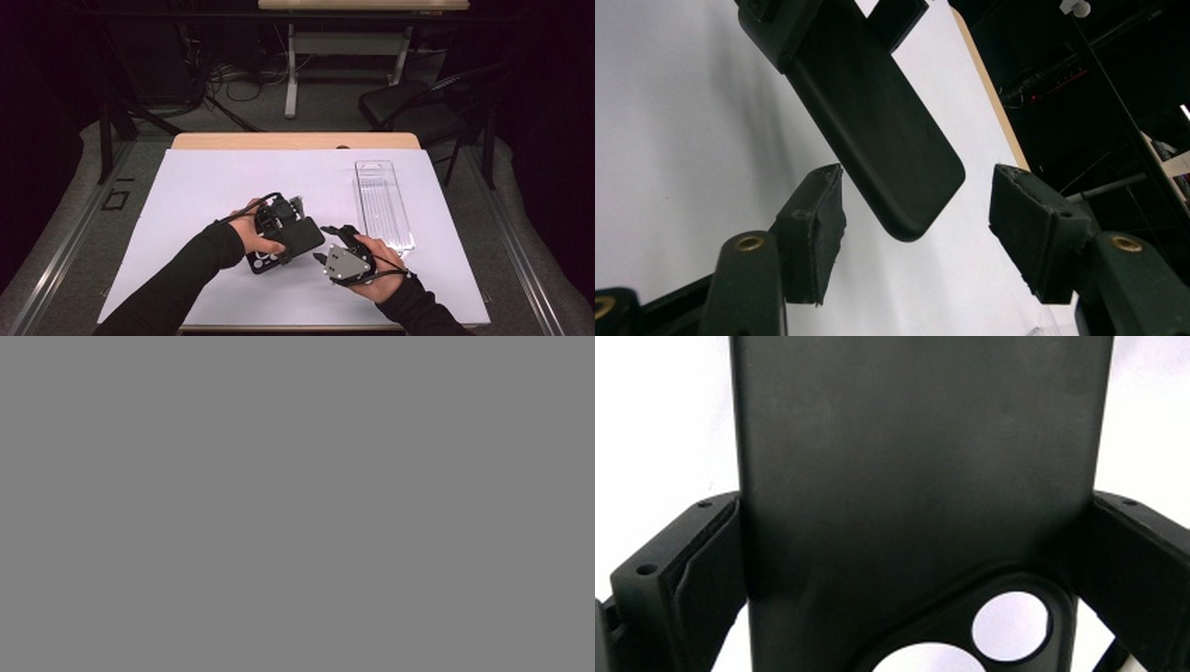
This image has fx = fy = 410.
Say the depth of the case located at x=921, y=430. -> about 3.0 inches
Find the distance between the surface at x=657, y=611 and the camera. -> about 2.3 inches
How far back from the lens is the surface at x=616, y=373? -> about 6.0 inches
